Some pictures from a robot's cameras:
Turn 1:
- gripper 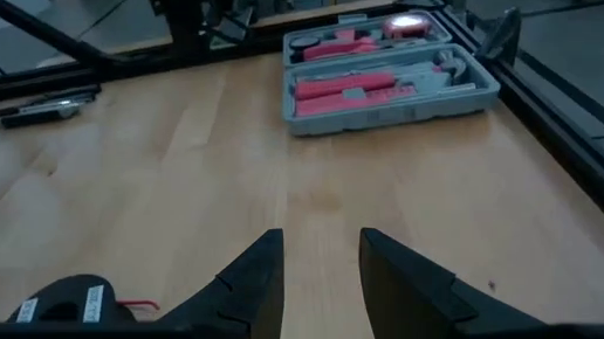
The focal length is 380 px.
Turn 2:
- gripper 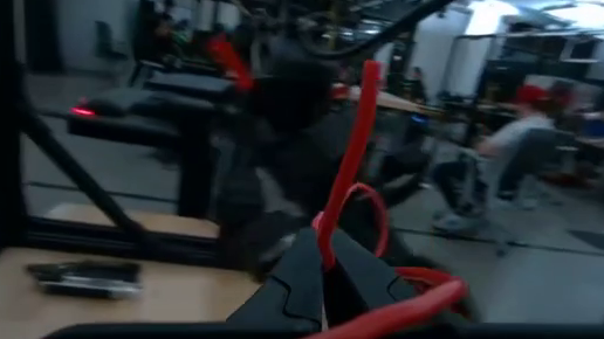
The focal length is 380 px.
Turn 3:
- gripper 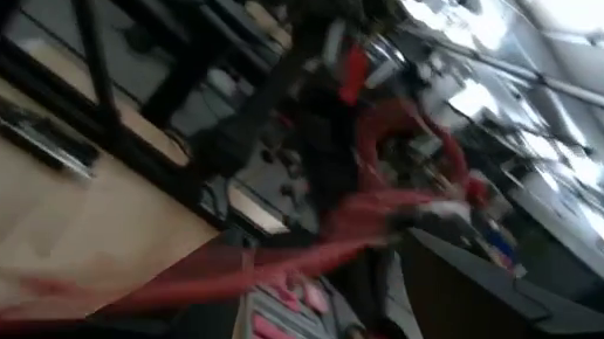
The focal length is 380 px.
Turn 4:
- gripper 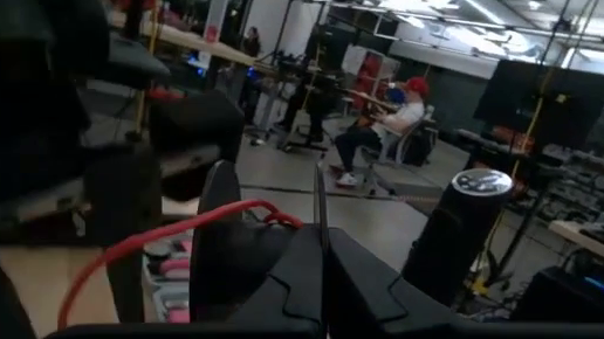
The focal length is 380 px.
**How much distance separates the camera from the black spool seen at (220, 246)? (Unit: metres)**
0.11

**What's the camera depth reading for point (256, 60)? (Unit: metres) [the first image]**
0.56

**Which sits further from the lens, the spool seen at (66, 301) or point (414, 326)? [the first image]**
spool seen at (66, 301)

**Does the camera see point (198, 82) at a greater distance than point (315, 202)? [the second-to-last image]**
Yes.

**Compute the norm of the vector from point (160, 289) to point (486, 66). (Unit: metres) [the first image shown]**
0.38

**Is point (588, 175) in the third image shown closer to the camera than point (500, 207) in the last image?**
No.

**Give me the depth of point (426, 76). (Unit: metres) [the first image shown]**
0.40

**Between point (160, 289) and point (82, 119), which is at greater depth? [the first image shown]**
point (82, 119)

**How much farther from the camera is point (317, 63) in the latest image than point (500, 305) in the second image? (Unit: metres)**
1.96

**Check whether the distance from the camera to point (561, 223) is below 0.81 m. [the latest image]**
No.

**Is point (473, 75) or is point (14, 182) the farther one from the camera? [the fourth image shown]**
point (473, 75)

